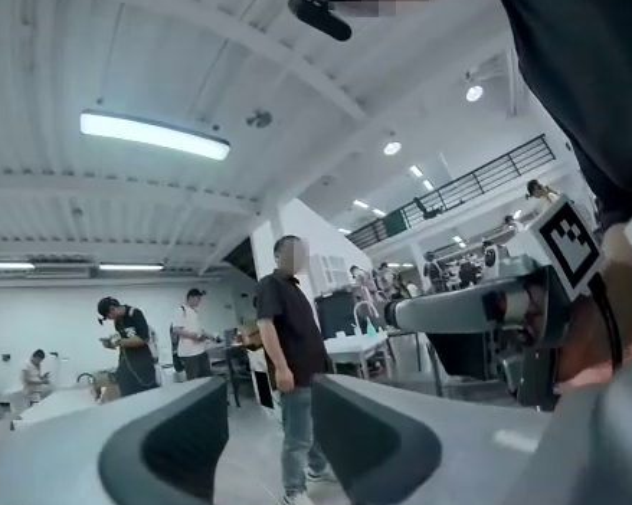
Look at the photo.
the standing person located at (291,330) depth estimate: 107 cm.
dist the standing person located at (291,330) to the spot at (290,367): 19 cm.
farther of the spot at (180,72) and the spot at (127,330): The spot at (127,330).
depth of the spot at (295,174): 248 cm.
